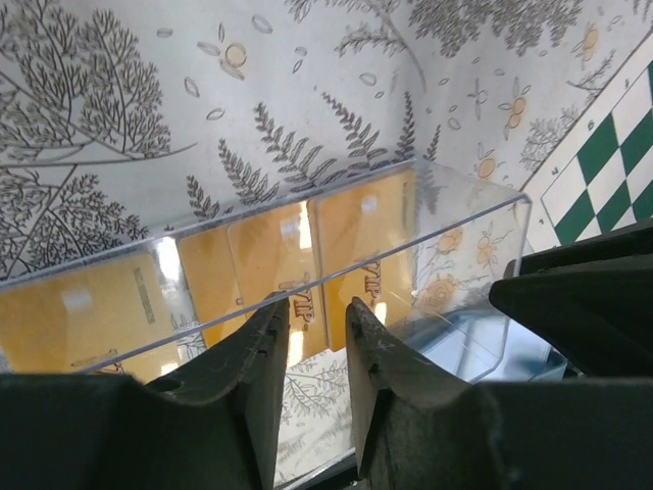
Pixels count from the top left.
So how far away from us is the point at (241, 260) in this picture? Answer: Around 18.0 cm.
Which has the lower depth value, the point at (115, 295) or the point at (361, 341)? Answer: It looks like the point at (361, 341) is nearer.
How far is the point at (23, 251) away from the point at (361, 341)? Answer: Roughly 11.8 cm in a straight line.
